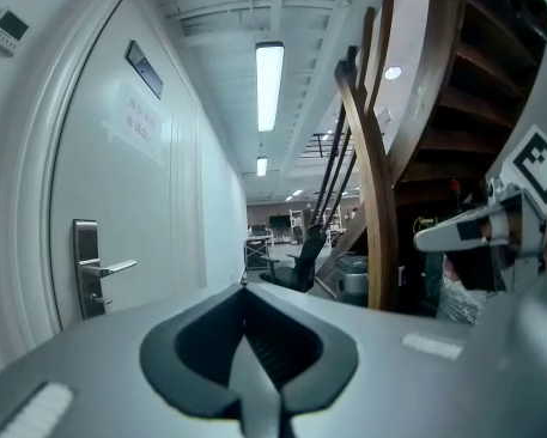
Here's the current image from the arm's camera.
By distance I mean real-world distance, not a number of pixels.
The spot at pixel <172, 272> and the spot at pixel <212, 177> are 39.0 inches apart.
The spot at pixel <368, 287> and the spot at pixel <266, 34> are 75.0 inches apart.
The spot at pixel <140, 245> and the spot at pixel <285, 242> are 147.6 inches apart.
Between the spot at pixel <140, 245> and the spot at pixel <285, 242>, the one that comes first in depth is the spot at pixel <140, 245>.
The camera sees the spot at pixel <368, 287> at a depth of 53.1 inches.
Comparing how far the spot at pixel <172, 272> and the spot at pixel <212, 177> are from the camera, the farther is the spot at pixel <212, 177>.
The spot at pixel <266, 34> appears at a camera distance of 30.6 inches.
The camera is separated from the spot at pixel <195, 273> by 38.9 inches.
